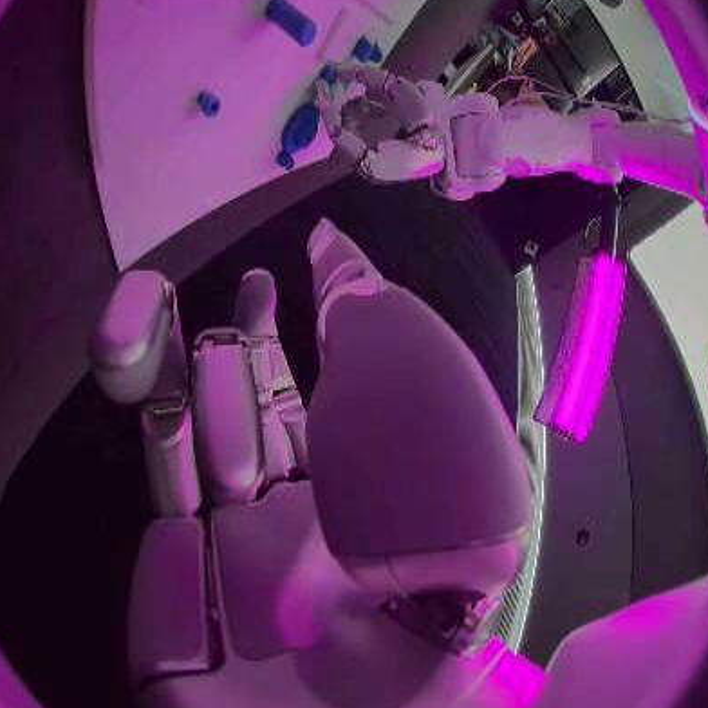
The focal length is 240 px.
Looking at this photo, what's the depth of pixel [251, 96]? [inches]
6.2 in
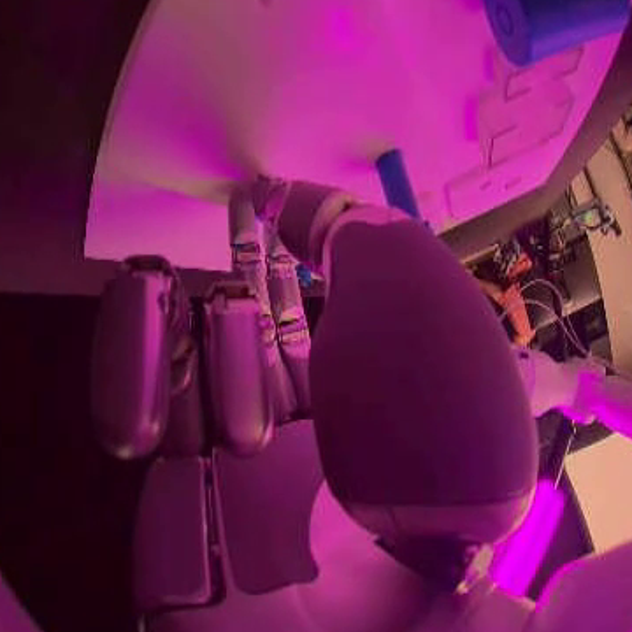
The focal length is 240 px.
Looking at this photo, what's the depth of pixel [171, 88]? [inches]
2.3 in
